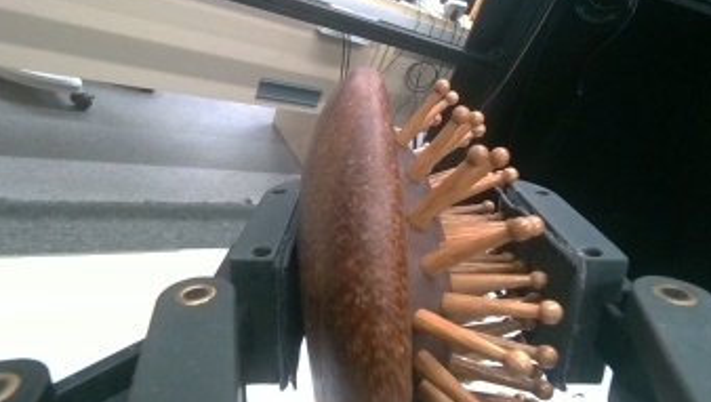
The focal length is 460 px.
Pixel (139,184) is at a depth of 1.4 m.
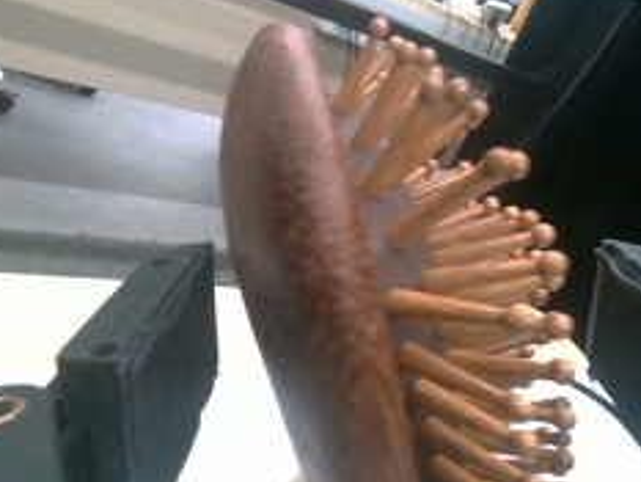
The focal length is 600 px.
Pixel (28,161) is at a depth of 1.5 m.
